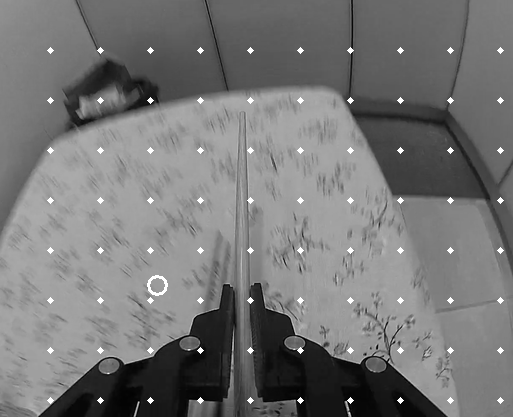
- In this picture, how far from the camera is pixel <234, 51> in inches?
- Looks like 27.2 inches.
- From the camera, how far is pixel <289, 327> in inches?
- It's 3.4 inches away.
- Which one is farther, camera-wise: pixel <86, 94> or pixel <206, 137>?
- Pixel <86, 94> lies farther out.
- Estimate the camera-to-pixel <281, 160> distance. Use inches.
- The camera is 11.6 inches from pixel <281, 160>.
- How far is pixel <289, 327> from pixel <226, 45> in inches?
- My estimate is 31.6 inches.
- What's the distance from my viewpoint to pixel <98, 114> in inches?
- It's roughly 19.6 inches from the lens.
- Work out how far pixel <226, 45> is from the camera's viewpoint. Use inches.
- It's roughly 26.6 inches from the lens.
